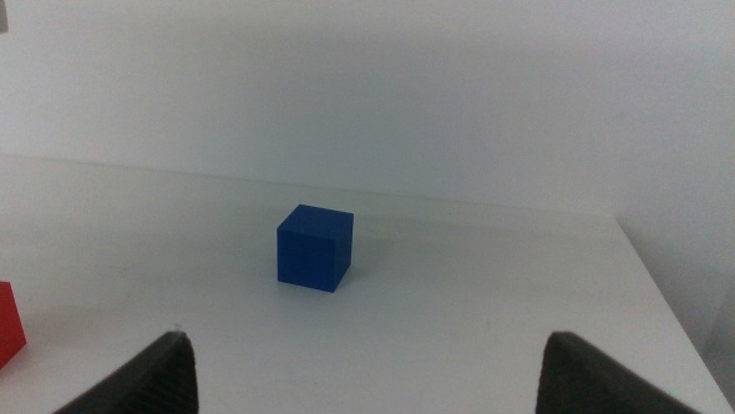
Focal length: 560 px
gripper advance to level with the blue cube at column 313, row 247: 31.4 centimetres.
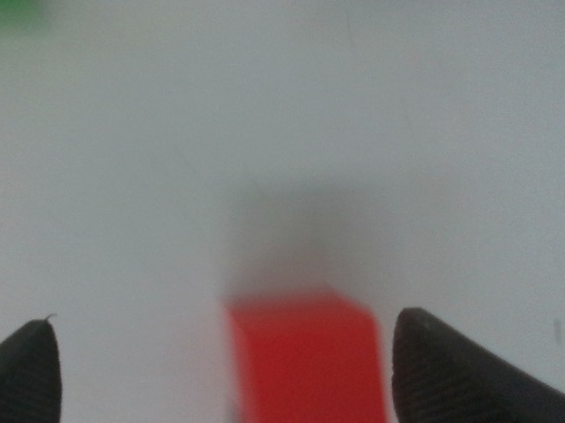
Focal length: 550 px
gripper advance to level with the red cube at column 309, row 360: 6.2 centimetres.
